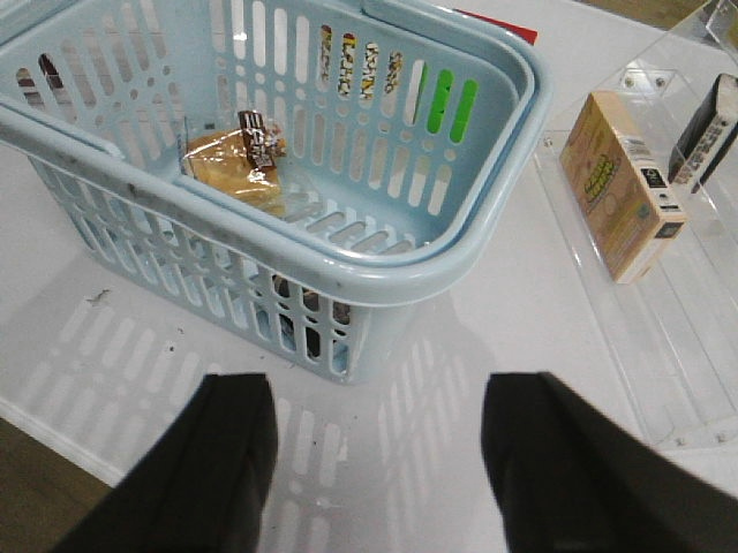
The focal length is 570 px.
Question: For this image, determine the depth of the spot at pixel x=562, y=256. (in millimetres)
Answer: approx. 504 mm

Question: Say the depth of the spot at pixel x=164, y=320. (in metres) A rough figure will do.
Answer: approx. 0.43 m

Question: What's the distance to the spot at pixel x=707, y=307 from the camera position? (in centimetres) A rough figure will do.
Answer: approx. 48 cm

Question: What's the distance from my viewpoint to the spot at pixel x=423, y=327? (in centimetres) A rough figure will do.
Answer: approx. 45 cm

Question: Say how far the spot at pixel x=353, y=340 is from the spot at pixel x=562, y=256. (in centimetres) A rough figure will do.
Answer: approx. 26 cm

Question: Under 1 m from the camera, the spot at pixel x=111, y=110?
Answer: yes

